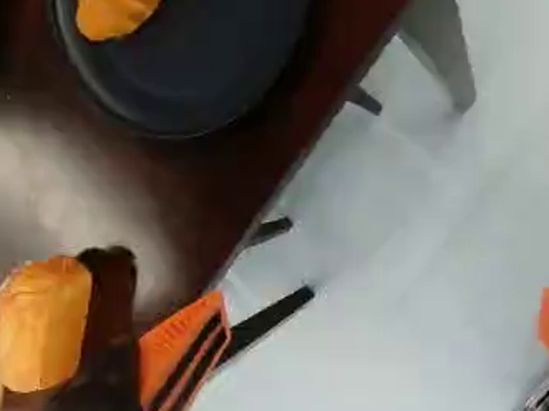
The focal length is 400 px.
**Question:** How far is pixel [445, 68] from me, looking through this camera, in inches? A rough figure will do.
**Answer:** 22 inches

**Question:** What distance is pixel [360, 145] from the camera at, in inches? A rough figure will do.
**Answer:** 40 inches

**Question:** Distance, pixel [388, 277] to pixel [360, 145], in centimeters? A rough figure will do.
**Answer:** 36 centimeters

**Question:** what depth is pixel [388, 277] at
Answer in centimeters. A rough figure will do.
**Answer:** 100 centimeters

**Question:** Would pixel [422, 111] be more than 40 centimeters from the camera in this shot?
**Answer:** yes

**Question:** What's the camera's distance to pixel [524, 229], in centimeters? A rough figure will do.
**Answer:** 83 centimeters

